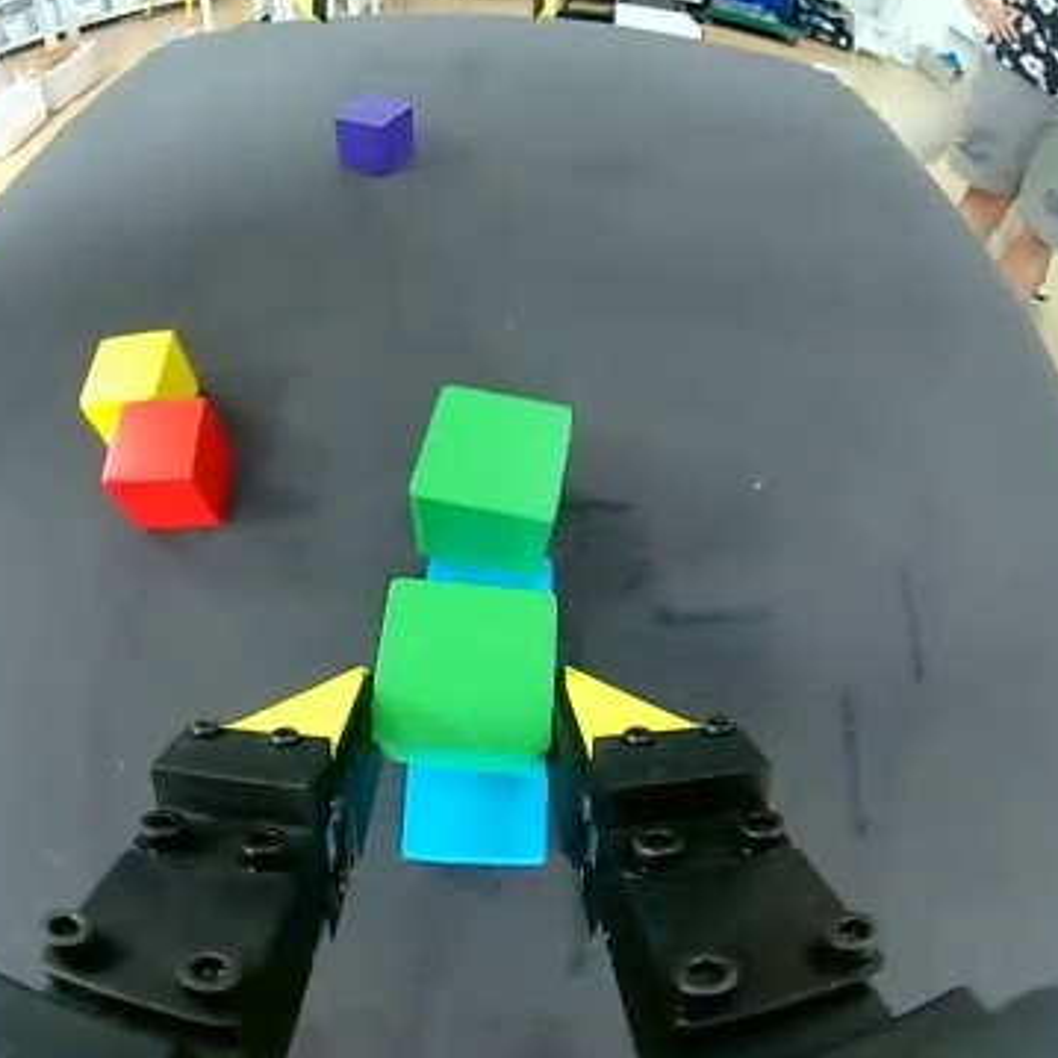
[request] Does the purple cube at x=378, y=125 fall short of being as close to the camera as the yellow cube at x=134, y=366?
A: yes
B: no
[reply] A
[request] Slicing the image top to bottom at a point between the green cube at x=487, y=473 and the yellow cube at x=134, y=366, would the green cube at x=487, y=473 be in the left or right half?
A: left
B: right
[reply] B
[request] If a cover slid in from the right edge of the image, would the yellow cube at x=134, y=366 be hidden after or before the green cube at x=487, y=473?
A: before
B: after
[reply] B
